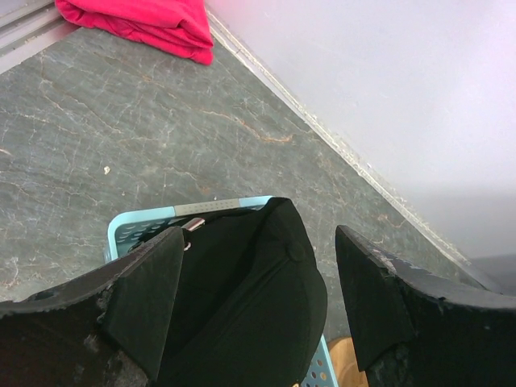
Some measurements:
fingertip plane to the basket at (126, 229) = 8.2 cm
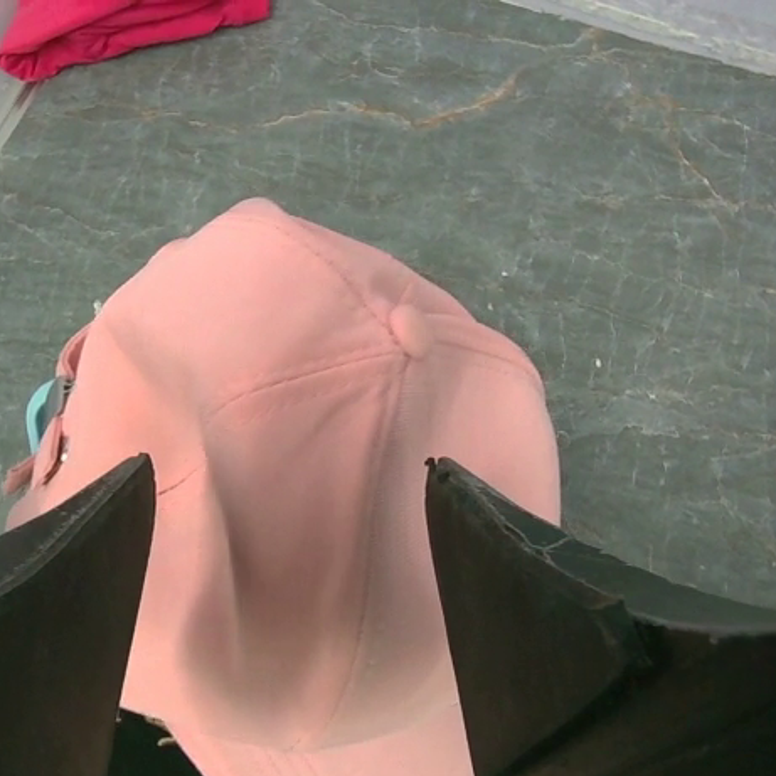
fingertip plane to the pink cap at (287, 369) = 1.9 cm
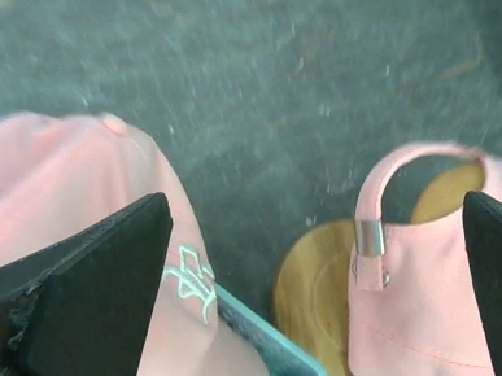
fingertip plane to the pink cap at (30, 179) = 4.7 cm
